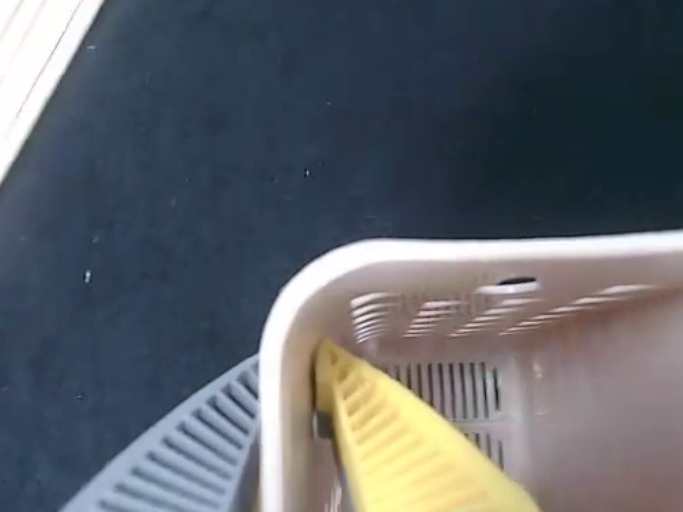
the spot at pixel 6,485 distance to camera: 24.3 centimeters
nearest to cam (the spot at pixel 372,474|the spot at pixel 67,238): the spot at pixel 372,474
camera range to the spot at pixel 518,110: 25.0 centimeters
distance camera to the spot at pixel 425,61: 24.9 centimeters
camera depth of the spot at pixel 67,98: 24.6 centimeters
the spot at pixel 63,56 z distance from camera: 24.5 centimeters
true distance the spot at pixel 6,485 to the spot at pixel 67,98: 15.5 centimeters
